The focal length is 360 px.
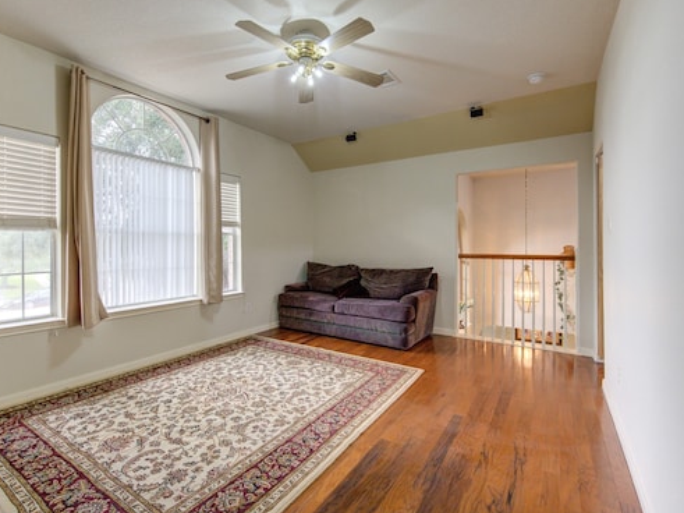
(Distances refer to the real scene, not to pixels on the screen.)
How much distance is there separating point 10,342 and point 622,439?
4213 mm

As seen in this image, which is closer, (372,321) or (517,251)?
(372,321)

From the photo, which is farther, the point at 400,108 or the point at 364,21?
the point at 400,108

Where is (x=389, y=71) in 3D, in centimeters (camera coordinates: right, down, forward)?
(40, -165, 321)

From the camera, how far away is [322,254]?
5998 mm

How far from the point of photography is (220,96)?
3.66 m

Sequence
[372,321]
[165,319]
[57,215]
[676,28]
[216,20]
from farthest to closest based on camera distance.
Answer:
[372,321] > [165,319] > [57,215] > [216,20] > [676,28]

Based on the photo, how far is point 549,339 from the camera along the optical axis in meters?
5.84

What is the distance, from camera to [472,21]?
250cm

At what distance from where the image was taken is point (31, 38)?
249 centimetres

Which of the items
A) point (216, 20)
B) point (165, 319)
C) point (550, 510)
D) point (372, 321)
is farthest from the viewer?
point (372, 321)

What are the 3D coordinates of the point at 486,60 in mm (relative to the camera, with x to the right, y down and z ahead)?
(1186, -1635, 3064)

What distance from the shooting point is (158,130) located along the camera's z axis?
3717mm

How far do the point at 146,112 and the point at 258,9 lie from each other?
6.63 ft

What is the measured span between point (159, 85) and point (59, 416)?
294cm

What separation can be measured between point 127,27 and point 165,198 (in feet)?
5.64

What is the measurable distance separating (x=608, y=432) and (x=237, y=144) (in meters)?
4.48

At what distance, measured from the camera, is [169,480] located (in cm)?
186

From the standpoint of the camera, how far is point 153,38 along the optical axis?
2.55m

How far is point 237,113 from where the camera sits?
417 cm

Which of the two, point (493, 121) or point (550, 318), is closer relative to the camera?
point (493, 121)

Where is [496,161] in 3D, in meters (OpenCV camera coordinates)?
(1.90, -1.21, 4.67)

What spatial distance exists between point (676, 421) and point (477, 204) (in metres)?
5.79
